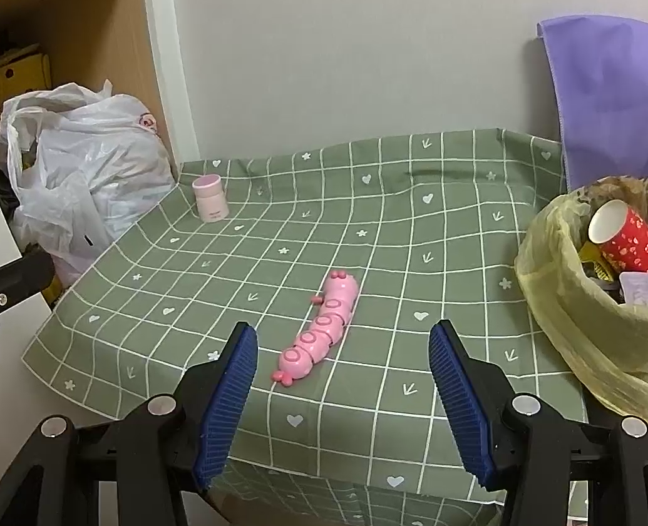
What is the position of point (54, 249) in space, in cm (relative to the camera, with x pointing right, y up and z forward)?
(-35.9, 1.1, 42.7)

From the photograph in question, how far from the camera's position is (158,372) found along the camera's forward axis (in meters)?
0.367

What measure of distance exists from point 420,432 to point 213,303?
27.4 centimetres

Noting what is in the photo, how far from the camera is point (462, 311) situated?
384mm

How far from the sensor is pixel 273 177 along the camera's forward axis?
0.614 m

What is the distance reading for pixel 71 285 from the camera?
449 millimetres

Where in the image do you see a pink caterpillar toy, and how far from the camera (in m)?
(320, 327), 0.361 m

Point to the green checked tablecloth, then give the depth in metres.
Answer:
(405, 221), 0.511 metres

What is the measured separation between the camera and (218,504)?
0.873 metres

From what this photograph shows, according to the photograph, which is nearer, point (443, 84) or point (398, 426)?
point (398, 426)

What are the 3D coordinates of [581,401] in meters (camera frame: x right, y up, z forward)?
(0.223, -0.127, 0.270)

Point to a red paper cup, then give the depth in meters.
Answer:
(627, 239), 0.271 meters

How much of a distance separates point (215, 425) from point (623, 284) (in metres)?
0.349

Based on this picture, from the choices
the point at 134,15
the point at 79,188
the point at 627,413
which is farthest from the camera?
the point at 134,15

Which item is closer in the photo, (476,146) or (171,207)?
(476,146)

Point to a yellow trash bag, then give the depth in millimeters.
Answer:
[643, 339], 205 millimeters

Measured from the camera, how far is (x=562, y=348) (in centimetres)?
28.9

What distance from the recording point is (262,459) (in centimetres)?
34.7

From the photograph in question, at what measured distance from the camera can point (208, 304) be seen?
17.36 inches

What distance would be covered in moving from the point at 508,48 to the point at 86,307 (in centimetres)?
66.9

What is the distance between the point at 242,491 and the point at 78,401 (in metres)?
0.318
